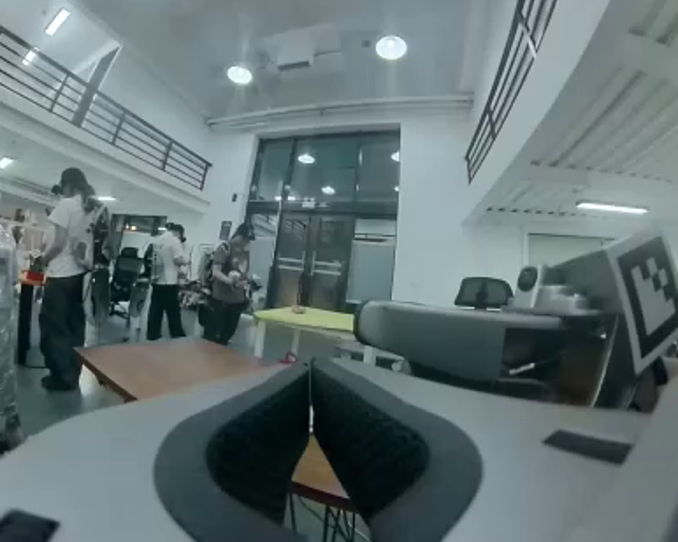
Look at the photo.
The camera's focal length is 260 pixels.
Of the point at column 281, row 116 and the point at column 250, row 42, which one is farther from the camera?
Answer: The point at column 281, row 116.
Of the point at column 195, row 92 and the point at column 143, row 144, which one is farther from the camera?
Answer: The point at column 195, row 92.
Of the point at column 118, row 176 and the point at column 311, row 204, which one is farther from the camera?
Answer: The point at column 311, row 204.
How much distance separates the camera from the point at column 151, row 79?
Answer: ~11.5 feet.
